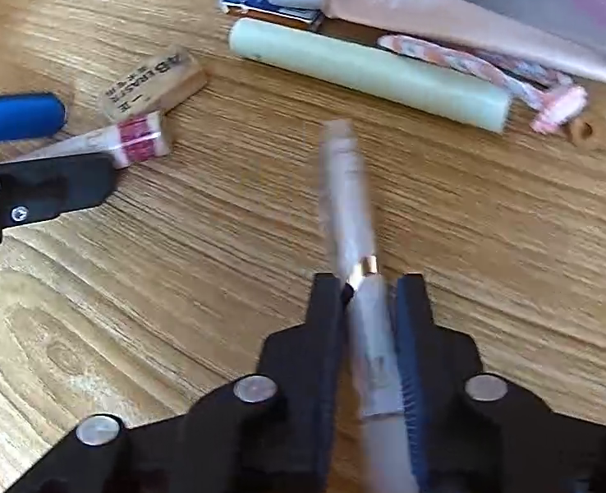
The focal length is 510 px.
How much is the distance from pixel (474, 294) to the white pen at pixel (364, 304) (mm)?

33 millimeters

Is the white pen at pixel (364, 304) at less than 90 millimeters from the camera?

No

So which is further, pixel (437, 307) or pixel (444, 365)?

Pixel (437, 307)

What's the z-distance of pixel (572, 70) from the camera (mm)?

141 millimeters

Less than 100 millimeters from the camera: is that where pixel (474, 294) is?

No

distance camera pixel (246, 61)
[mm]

188 millimeters

